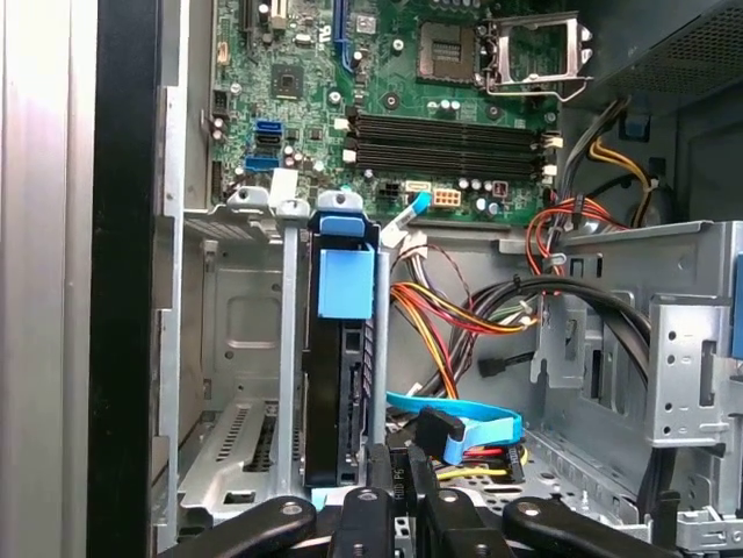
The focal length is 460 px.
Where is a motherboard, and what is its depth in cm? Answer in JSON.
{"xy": [360, 95], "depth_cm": 31.4}
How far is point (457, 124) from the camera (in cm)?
31.7
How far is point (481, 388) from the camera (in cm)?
34.7
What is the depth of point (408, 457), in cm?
14.0
